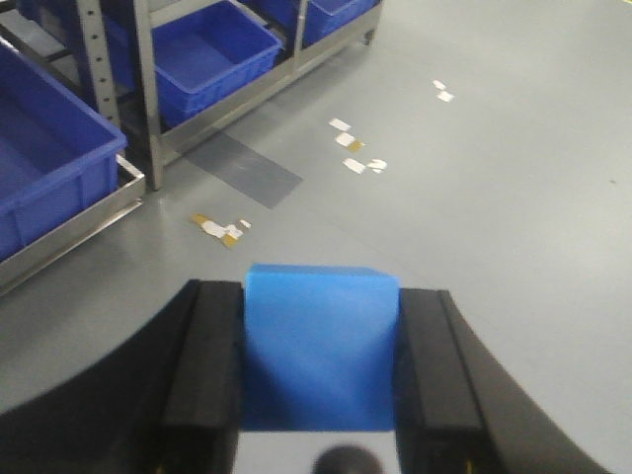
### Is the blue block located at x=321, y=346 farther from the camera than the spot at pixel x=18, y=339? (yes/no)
No.

